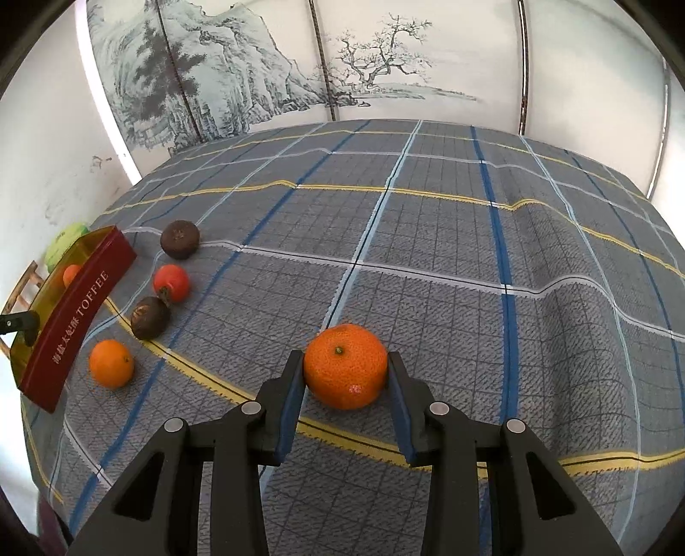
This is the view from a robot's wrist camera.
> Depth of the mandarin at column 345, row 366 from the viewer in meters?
The camera is 0.103 m from the mandarin at column 345, row 366.
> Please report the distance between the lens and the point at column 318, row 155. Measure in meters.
Depth: 0.346 m.
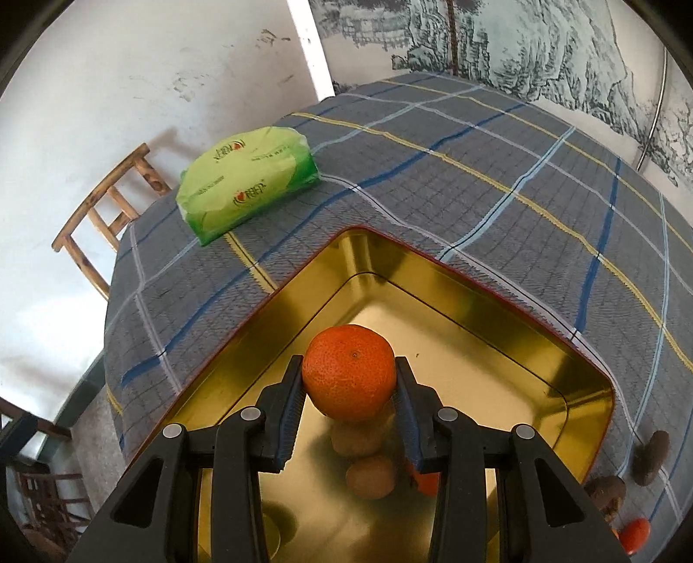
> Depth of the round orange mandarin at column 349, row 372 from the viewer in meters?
The camera is 0.096 m from the round orange mandarin at column 349, row 372.
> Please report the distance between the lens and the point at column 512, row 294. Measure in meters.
Depth: 0.147 m.
